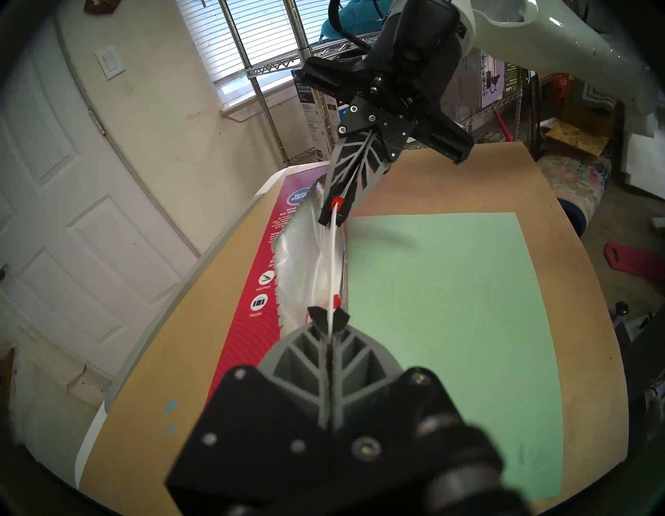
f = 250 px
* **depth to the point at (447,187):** 35 cm
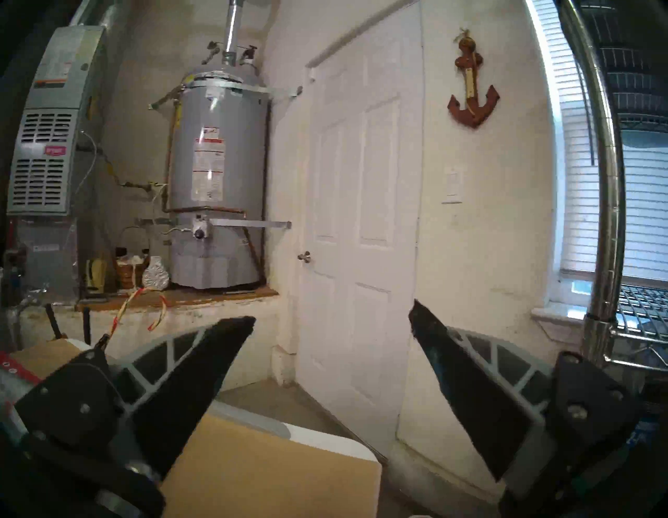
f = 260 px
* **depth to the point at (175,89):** 151 cm
